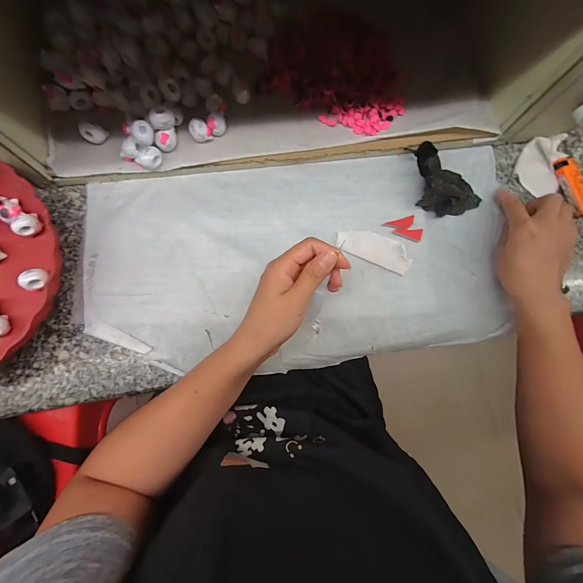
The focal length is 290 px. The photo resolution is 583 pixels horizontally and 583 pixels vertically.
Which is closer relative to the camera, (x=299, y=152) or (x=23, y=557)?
(x=23, y=557)

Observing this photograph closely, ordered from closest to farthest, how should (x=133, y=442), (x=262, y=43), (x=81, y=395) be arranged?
(x=133, y=442)
(x=81, y=395)
(x=262, y=43)

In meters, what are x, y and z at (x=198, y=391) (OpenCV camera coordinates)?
(-0.079, 0.085, 0.251)

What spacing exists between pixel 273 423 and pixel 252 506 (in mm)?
105

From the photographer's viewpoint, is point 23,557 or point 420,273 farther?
point 420,273

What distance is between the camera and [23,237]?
33.3 cm

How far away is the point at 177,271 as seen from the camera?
0.330m

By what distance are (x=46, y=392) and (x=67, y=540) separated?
0.165 metres

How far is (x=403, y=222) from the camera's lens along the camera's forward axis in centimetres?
35.7

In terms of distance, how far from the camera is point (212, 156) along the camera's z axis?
1.143 ft

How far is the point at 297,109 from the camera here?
1.192 feet

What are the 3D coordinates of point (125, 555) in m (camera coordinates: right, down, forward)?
(-0.117, 0.187, 0.207)

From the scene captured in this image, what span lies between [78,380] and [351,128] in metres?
0.425

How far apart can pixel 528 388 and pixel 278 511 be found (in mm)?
293

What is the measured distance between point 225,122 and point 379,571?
1.405 ft

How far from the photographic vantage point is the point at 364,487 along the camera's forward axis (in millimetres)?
222

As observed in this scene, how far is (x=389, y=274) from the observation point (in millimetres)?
349

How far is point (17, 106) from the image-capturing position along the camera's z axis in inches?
11.81

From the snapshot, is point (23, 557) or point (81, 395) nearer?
point (23, 557)

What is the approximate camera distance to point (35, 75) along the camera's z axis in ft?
1.045

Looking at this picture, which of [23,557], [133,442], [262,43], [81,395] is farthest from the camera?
[262,43]

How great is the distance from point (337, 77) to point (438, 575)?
0.473m

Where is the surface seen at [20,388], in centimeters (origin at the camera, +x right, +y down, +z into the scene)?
(-28.6, 10.3, 31.0)
